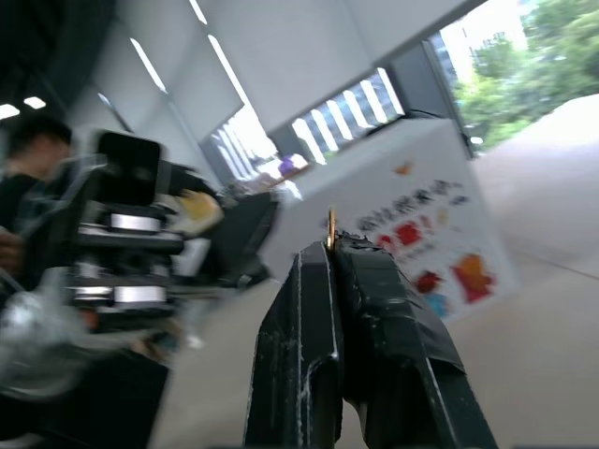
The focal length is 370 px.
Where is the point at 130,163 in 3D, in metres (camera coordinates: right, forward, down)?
(-0.093, 0.211, -0.035)

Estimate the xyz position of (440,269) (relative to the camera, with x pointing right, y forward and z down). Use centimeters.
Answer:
(10.6, 26.4, 3.3)

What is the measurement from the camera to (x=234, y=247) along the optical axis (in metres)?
0.184

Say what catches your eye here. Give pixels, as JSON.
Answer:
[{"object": "coin", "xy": [331, 227]}]

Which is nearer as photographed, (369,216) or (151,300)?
(151,300)

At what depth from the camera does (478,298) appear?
0.267 m

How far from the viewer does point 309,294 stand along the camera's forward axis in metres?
0.067

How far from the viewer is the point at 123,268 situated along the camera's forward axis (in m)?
0.169

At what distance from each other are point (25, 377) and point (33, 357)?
22mm

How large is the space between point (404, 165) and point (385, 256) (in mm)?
178

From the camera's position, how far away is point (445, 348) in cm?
6.0

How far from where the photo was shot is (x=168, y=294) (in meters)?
0.174

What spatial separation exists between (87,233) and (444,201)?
0.686 ft

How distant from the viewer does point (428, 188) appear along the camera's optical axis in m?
0.243

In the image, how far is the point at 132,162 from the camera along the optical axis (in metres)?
0.211

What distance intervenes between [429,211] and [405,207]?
1.6 centimetres

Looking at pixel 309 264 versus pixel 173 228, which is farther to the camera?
pixel 173 228

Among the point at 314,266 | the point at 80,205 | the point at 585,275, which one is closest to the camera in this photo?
the point at 314,266
